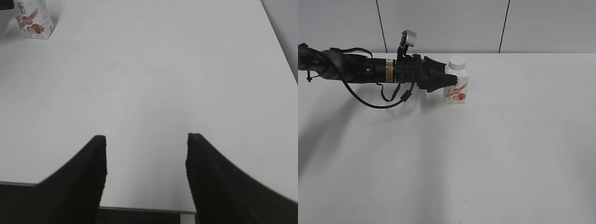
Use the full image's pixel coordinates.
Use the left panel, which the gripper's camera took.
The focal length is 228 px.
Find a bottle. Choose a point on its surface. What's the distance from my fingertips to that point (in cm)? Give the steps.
Where the fingertips would meet: pixel (147, 151), depth ≈ 12.1 cm
Bottle: pixel (34, 21), depth ≈ 44.8 cm
Forward = object depth - fingertip depth = 44.8 - 12.1 = 32.7 cm
Right of the fingertips ≈ -22.4 cm
Down from the fingertips ≈ -18.5 cm
Distance = √(forward² + right² + down²) = √(32.7² + (-22.4)² + (-18.5)²) = 43.7 cm
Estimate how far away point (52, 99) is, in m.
0.403
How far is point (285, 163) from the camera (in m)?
0.357
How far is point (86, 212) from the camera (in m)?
0.085
